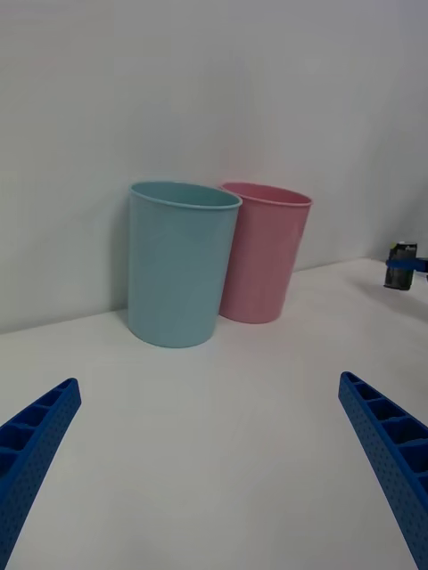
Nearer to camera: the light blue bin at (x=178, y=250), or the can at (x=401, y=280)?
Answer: The light blue bin
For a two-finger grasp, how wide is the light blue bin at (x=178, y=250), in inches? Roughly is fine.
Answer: 5 inches
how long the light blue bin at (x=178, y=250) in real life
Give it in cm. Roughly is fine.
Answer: 26 centimetres
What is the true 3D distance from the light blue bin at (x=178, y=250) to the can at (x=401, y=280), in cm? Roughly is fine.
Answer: 65 centimetres
